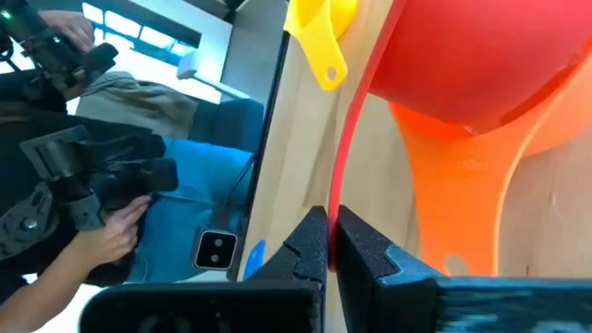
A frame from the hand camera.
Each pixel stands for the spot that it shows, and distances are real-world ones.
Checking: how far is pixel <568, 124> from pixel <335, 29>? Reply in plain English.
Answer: The Euclidean distance from pixel <568, 124> to pixel <335, 29> measures 19.9cm.
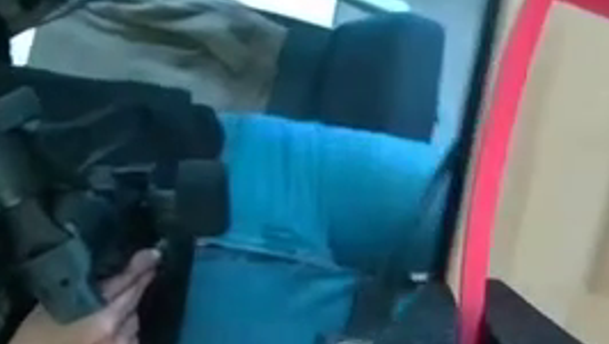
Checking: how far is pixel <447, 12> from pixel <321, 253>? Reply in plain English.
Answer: The Euclidean distance from pixel <447, 12> to pixel <321, 253> measures 167.5cm.
